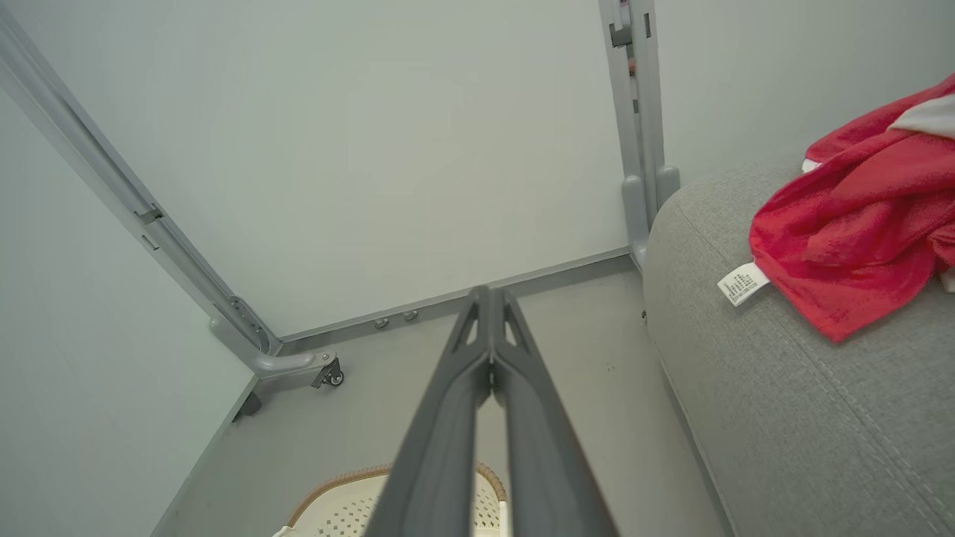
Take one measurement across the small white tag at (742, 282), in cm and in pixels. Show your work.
True size ≈ 2.9 cm
Edge pixels: (725, 295), (759, 270)
Size in the image = sqrt((759 - 725)^2 + (295 - 270)^2) = 42 px
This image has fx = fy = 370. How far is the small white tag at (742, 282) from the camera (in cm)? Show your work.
Distance = focal length * true size / size in the image = 370 * 2.9 / 42 = 25.5 cm
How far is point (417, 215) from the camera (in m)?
0.736
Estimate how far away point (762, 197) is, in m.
0.323
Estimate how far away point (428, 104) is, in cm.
62.2
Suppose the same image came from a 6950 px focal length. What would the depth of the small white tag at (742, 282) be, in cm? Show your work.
Distance = focal length * true size / size in the image = 6950 * 2.9 / 42 = 479.9 cm
